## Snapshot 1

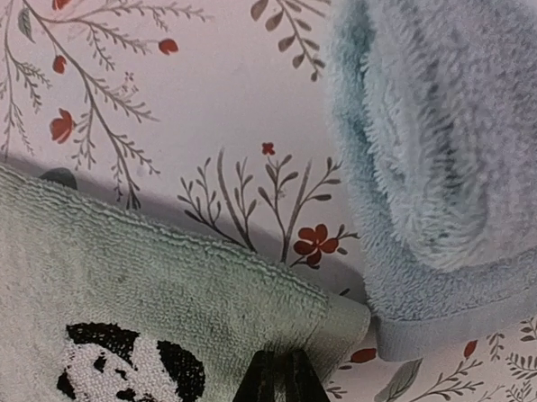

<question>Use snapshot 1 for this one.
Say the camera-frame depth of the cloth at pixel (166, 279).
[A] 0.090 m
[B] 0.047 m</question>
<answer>[A]</answer>
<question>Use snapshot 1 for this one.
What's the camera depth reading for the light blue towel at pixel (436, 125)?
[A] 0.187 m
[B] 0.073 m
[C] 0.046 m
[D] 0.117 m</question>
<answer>[C]</answer>
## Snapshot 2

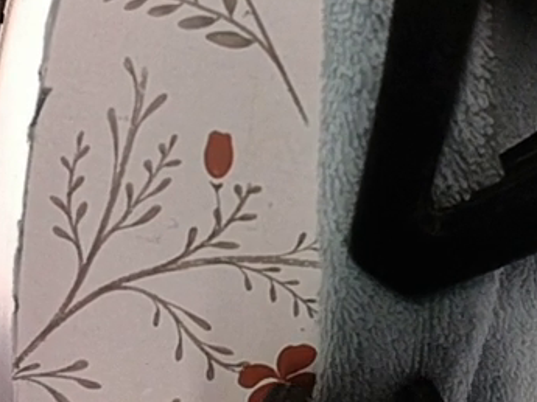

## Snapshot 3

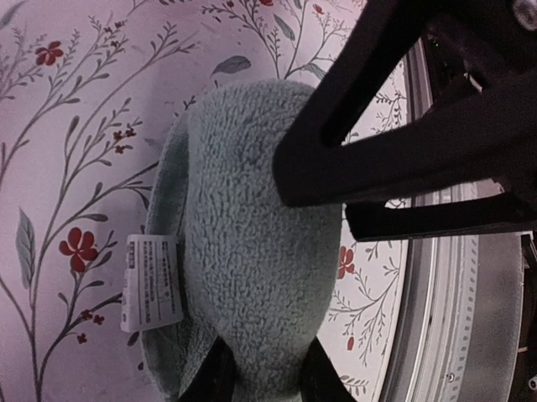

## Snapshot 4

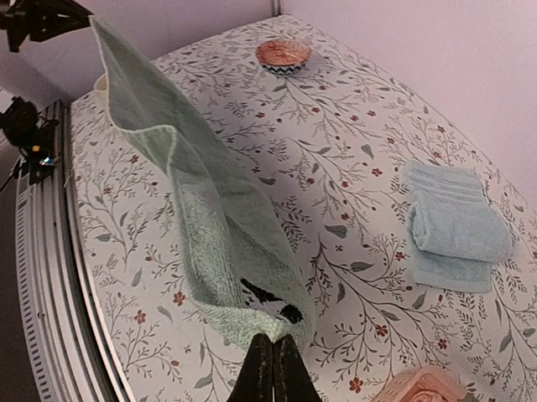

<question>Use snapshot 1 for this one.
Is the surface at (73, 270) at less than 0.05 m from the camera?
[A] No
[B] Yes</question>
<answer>[A]</answer>
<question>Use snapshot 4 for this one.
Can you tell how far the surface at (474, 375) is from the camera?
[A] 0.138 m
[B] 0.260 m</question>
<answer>[B]</answer>
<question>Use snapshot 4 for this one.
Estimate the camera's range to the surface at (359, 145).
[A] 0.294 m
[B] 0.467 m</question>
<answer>[B]</answer>
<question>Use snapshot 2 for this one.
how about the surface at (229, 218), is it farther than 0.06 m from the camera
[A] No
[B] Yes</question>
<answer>[B]</answer>
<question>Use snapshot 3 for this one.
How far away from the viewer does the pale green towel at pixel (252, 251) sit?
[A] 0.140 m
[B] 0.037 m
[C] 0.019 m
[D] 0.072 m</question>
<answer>[D]</answer>
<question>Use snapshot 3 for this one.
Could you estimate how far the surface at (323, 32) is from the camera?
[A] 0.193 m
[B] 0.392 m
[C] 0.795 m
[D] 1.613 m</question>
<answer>[A]</answer>
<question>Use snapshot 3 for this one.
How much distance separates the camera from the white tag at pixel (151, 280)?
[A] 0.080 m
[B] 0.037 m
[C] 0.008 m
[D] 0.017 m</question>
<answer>[A]</answer>
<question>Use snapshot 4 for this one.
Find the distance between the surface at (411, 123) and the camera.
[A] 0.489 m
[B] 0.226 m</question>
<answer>[A]</answer>
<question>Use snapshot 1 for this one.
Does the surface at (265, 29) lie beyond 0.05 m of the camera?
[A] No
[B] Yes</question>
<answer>[B]</answer>
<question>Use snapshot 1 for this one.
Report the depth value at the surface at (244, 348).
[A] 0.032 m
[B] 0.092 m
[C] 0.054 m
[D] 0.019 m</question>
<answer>[B]</answer>
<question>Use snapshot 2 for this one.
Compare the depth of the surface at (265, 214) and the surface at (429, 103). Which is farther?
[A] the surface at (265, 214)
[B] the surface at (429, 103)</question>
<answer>[A]</answer>
